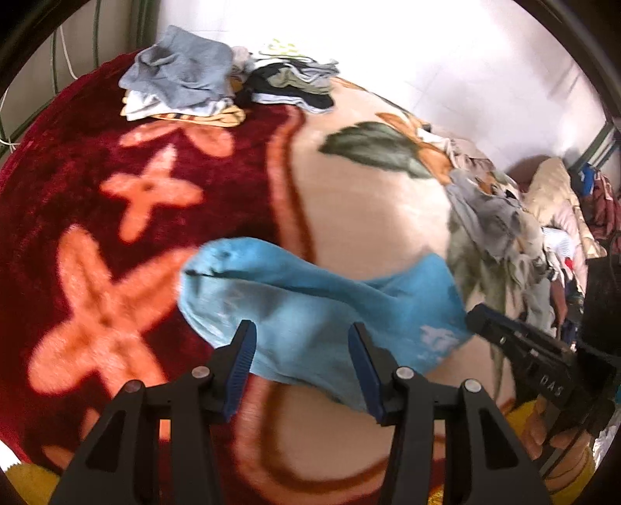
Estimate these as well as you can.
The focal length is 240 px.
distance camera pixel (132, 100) 6.4 inches
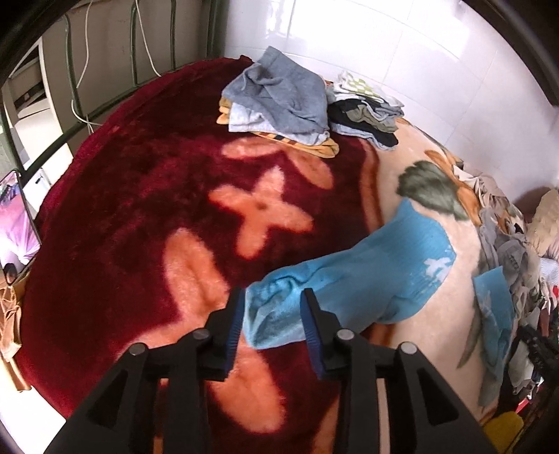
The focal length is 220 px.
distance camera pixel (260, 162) 9.2 inches
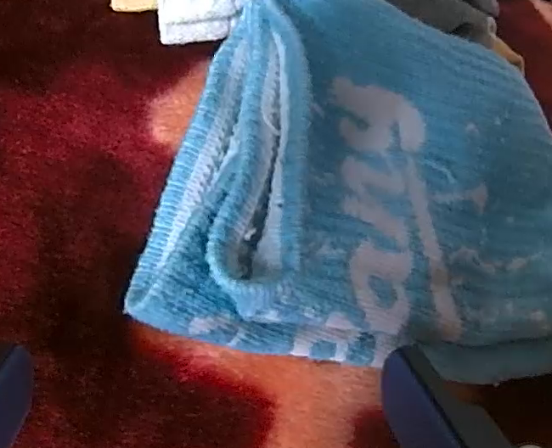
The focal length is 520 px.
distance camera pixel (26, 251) 5.2 inches
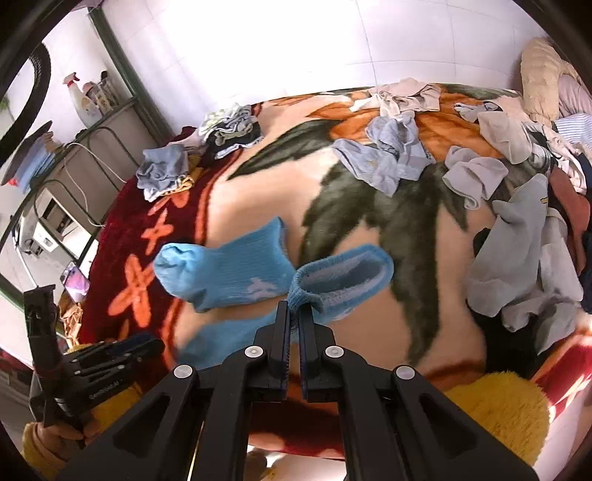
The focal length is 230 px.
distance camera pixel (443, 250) 8.8 inches
